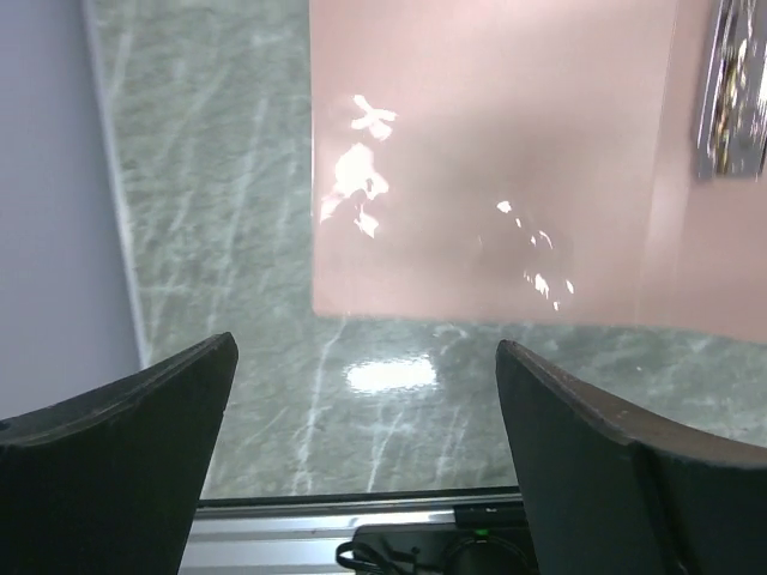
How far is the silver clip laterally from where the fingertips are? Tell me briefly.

Best guess: 0.237 metres right.

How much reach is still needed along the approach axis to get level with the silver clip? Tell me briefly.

0.208 metres ahead.

